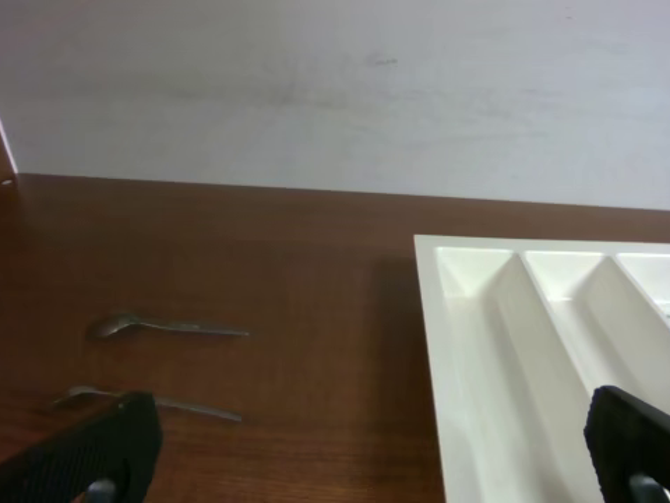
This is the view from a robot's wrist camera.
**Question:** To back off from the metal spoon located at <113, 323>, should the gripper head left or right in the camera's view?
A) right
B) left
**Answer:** A) right

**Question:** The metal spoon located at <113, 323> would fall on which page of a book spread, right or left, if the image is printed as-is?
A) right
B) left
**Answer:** B) left

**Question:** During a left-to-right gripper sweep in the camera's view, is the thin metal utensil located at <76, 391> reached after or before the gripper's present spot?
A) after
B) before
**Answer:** B) before

